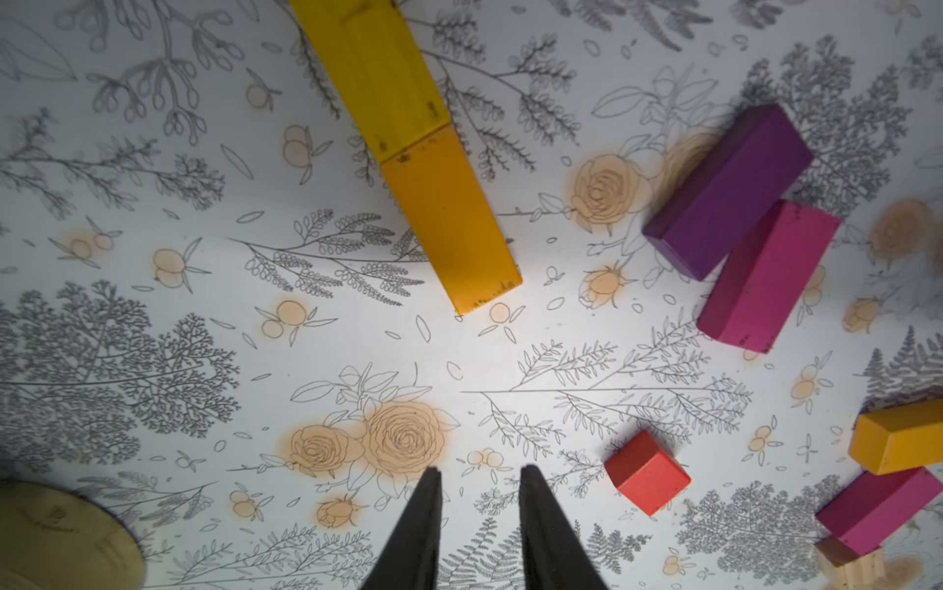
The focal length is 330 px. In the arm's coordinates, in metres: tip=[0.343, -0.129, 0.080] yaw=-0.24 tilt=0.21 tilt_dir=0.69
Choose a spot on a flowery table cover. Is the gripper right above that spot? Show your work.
Flowery table cover: at (510, 347)
Going straight down, the gripper lands at: (459, 366)
Gap right in the picture ≈ 0.024 m
Gap up in the picture ≈ 0.009 m
Picture right, in the arm's axes = (cos(yaw), sin(yaw)) = (cos(-0.24), sin(-0.24)) = (0.971, -0.238)
Picture up, in the arm's axes = (-sin(yaw), cos(yaw)) = (0.238, 0.971)
Move = gap right × picture right + gap up × picture up = 0.024 × (0.971, -0.238) + 0.009 × (0.238, 0.971) = (0.025, 0.003) m
Goal = tip + move = (0.343, -0.129) + (0.025, 0.003) = (0.368, -0.126) m
Length of the move = √(0.025² + 0.003²) = 0.025 m
Lined up (within 0.02 m)? 0.025 ≥ 0.02, so no
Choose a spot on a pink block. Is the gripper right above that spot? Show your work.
Pink block: at (764, 276)
Going straight down, the gripper lands at: (459, 366)
Gap right in the picture ≈ 0.128 m
Gap up in the picture ≈ 0.043 m
Picture right, in the arm's axes = (cos(yaw), sin(yaw)) = (cos(-0.24), sin(-0.24)) = (0.971, -0.238)
Picture up, in the arm's axes = (-sin(yaw), cos(yaw)) = (0.238, 0.971)
Move = gap right × picture right + gap up × picture up = 0.128 × (0.971, -0.238) + 0.043 × (0.238, 0.971) = (0.135, 0.011) m
Goal = tip + move = (0.343, -0.129) + (0.135, 0.011) = (0.478, -0.118) m
Length of the move = √(0.135² + 0.011²) = 0.135 m
Lined up (within 0.02 m)? 0.135 ≥ 0.02, so no
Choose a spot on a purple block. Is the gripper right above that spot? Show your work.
Purple block: at (730, 189)
Going straight down, the gripper lands at: (459, 366)
Gap right in the picture ≈ 0.103 m
Gap up in the picture ≈ 0.075 m
Picture right, in the arm's axes = (cos(yaw), sin(yaw)) = (cos(-0.24), sin(-0.24)) = (0.971, -0.238)
Picture up, in the arm's axes = (-sin(yaw), cos(yaw)) = (0.238, 0.971)
Move = gap right × picture right + gap up × picture up = 0.103 × (0.971, -0.238) + 0.075 × (0.238, 0.971) = (0.118, 0.048) m
Goal = tip + move = (0.343, -0.129) + (0.118, 0.048) = (0.461, -0.081) m
Length of the move = √(0.118² + 0.048²) = 0.127 m
Lined up (within 0.02 m)? 0.127 ≥ 0.02, so no
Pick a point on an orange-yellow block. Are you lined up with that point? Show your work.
Orange-yellow block: at (449, 219)
Going straight down, the gripper lands at: (459, 366)
Gap right in the picture ≈ -0.005 m
Gap up in the picture ≈ 0.065 m
Picture right, in the arm's axes = (cos(yaw), sin(yaw)) = (cos(-0.24), sin(-0.24)) = (0.971, -0.238)
Picture up, in the arm's axes = (-sin(yaw), cos(yaw)) = (0.238, 0.971)
Move = gap right × picture right + gap up × picture up = -0.005 × (0.971, -0.238) + 0.065 × (0.238, 0.971) = (0.011, 0.064) m
Goal = tip + move = (0.343, -0.129) + (0.011, 0.064) = (0.354, -0.065) m
Length of the move = √(0.011² + 0.064²) = 0.065 m
Lined up (within 0.02 m)? 0.065 ≥ 0.02, so no
